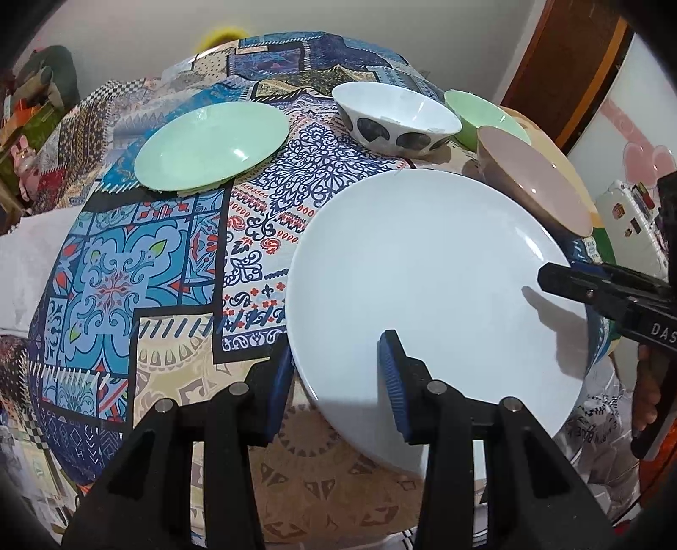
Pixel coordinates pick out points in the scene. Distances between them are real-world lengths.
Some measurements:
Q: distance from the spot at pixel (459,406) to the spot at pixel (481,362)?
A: about 7 centimeters
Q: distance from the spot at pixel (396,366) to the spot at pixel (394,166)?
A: about 18 centimeters
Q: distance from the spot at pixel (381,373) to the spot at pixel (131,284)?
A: about 18 centimeters
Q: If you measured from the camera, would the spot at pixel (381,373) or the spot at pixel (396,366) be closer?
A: the spot at pixel (396,366)
